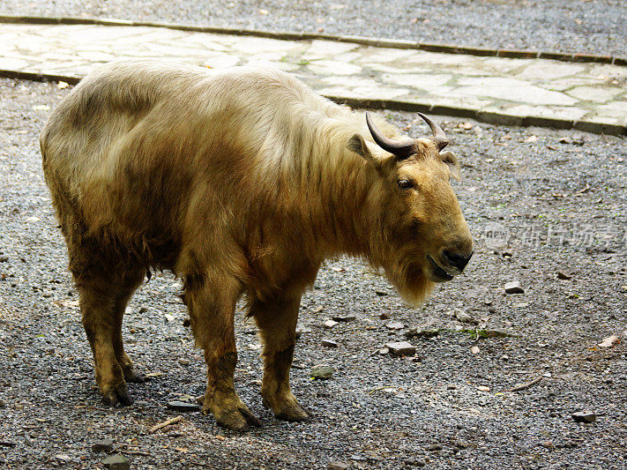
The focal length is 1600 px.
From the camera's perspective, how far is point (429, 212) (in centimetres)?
762

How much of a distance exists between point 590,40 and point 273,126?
17031 millimetres

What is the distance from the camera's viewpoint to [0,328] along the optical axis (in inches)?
419

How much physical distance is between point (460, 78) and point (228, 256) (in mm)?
13013

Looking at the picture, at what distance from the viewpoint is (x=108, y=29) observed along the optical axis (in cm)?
2456

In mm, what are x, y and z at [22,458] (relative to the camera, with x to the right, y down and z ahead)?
(-1424, 1096, 7837)

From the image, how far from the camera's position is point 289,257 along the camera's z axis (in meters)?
8.37

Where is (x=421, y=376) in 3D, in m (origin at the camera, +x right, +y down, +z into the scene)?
(0.67, 0.89, 10.03)

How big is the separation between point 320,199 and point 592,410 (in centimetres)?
220

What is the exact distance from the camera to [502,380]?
32.6 ft

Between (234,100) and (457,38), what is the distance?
16.5 meters

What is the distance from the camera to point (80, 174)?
903cm

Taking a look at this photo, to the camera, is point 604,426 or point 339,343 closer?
point 604,426

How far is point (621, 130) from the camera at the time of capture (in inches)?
701

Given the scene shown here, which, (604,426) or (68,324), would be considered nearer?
(604,426)

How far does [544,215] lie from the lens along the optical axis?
14.6 meters

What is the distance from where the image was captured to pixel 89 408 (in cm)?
897

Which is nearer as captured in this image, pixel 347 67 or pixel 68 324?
pixel 68 324

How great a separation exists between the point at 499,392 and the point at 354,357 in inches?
47.5

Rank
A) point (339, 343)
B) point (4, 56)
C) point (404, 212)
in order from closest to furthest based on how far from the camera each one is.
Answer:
point (404, 212) → point (339, 343) → point (4, 56)

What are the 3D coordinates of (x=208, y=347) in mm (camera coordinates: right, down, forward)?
(-560, 603, 8544)

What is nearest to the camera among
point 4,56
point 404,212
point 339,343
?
point 404,212

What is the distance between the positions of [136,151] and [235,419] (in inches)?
61.1
